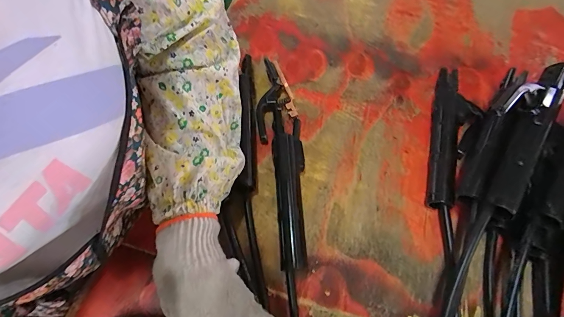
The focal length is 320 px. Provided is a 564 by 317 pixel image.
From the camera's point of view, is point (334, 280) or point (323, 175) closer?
point (334, 280)

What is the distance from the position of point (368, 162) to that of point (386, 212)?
0.066 metres

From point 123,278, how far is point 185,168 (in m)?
0.169

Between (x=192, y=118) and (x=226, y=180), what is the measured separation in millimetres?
64

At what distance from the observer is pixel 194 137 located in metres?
0.286

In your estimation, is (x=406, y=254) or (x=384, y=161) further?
(x=384, y=161)

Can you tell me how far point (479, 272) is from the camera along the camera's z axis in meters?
0.341

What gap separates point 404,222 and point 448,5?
36.3 cm

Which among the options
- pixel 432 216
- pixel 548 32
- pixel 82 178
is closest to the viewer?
pixel 82 178

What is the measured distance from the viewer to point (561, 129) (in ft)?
1.141

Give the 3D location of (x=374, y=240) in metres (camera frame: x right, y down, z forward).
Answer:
(0.105, 0.093, 0.359)

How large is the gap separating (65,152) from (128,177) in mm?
57

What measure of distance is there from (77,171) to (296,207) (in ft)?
0.707

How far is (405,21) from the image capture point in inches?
19.09

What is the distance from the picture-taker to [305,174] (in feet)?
1.278

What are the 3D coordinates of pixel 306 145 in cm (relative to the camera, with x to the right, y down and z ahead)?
(3.2, -1.6, 40.6)

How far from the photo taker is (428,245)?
14.04 inches

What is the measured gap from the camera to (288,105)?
404mm

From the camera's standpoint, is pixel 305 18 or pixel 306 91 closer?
pixel 306 91

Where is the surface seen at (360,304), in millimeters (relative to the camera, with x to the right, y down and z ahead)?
(83, 154, 333)

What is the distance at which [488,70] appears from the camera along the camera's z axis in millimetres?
442

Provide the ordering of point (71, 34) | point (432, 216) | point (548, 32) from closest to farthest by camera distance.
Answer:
point (71, 34), point (432, 216), point (548, 32)

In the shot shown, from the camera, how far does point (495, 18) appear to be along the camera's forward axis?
0.502 meters
